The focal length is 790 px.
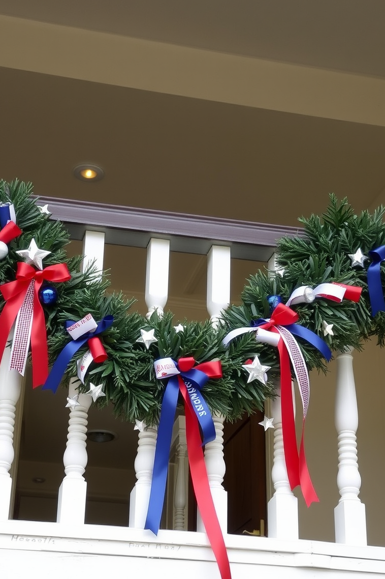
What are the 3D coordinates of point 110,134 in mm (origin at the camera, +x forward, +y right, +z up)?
(3664, -379, 721)

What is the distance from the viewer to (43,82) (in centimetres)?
337

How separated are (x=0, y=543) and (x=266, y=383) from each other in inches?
24.6

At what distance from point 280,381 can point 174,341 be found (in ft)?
0.83

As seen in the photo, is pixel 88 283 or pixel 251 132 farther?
pixel 251 132

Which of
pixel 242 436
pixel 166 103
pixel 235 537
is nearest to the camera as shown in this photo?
pixel 235 537

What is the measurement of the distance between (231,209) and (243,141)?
503 millimetres

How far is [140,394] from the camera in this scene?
1.57 metres

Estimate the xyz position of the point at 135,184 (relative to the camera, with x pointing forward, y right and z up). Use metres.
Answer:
(3.98, -0.29, 0.53)

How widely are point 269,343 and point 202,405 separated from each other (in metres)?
0.22

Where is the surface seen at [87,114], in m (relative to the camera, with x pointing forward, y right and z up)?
(3.55, -0.47, 0.79)

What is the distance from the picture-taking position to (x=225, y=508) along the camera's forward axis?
5.23 ft

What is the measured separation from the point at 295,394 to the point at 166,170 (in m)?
1.55

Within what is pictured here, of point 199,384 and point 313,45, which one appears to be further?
point 313,45

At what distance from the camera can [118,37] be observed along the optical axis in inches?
138

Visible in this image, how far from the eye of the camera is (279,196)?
13.3 feet

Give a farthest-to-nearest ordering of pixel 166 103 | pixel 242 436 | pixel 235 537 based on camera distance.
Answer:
pixel 242 436
pixel 166 103
pixel 235 537

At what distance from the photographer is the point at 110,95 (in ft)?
11.3

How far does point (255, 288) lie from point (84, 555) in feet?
2.17

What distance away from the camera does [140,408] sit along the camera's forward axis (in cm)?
157

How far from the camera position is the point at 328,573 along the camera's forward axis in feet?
5.10

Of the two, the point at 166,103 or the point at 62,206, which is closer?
the point at 62,206

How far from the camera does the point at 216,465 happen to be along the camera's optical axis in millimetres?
1617
